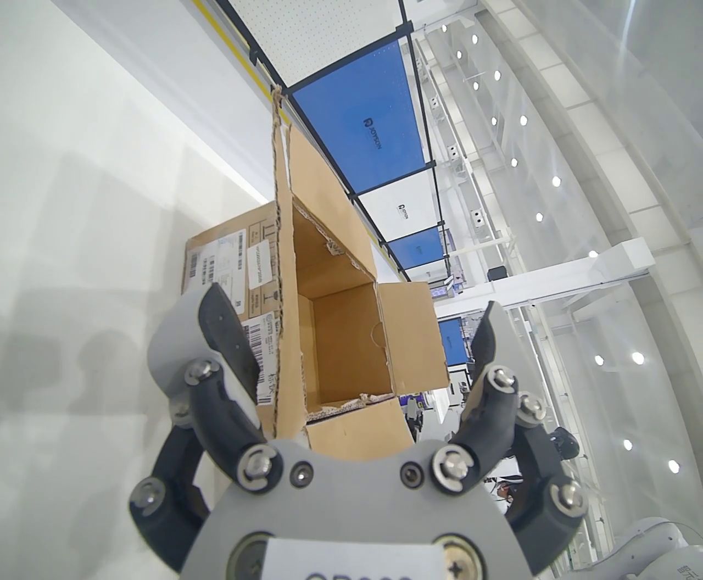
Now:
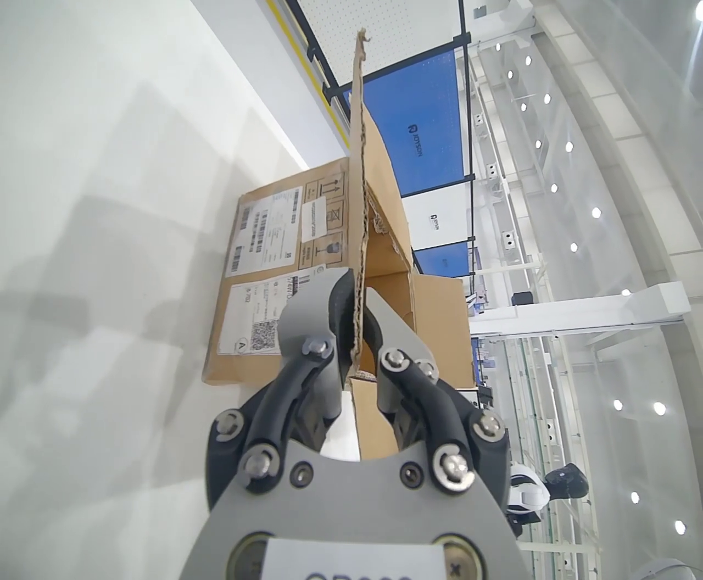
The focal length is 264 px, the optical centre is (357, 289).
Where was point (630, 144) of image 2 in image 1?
[581, 111]
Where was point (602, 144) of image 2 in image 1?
[554, 114]
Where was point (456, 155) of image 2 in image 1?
[415, 143]
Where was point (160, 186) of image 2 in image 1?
[97, 256]
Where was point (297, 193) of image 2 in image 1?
[241, 237]
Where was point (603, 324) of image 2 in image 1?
[575, 287]
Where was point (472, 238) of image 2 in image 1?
[441, 223]
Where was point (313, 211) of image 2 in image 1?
[258, 255]
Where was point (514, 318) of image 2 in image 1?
[492, 293]
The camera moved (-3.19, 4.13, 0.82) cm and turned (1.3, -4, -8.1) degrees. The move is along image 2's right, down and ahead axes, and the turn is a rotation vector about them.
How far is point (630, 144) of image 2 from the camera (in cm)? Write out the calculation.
Match in image 1: (581, 111)
Lens distortion: too large to triangulate
Depth ~ 494.0 cm
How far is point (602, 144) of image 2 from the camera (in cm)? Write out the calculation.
Match in image 1: (554, 114)
Lens distortion: too large to triangulate
Depth ~ 563.5 cm
